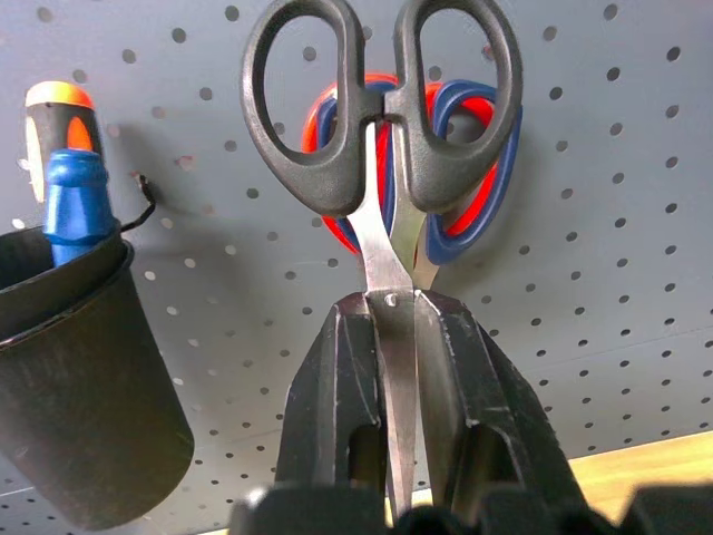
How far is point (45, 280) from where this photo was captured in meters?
0.14

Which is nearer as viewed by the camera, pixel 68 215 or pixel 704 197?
pixel 68 215

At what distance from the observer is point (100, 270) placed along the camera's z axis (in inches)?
6.11

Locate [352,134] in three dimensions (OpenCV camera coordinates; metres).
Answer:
(-0.001, -0.030, 0.096)

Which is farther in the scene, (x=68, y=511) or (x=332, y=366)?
(x=68, y=511)

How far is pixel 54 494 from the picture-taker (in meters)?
0.18

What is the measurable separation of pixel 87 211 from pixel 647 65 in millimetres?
230

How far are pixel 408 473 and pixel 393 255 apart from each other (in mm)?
56

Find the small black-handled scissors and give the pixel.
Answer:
[379, 146]

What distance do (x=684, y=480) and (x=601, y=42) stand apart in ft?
0.88

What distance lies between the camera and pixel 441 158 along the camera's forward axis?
0.10 meters

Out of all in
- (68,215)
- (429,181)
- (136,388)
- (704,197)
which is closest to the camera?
(429,181)

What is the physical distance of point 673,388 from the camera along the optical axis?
0.28 metres

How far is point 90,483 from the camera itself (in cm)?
17.8

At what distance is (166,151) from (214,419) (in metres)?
0.18

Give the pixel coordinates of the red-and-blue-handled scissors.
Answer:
[474,167]

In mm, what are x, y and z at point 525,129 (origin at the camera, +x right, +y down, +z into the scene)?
(77, -64, 198)

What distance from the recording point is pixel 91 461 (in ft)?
0.57

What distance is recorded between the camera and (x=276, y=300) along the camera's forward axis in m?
0.24
